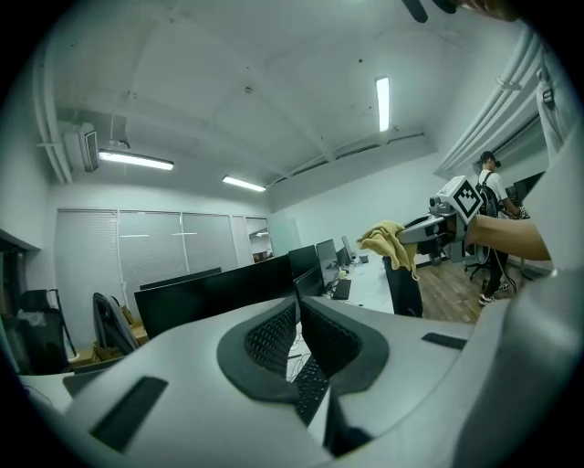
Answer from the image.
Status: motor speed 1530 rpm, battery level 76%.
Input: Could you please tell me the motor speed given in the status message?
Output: 1530 rpm
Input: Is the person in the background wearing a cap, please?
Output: Yes, the person in the background is wearing a cap.
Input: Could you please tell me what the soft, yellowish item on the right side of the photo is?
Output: It is a piece of cloth.
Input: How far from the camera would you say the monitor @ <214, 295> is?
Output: around 0.38 meters
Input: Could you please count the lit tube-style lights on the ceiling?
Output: There are three lit lights on the ceiling.
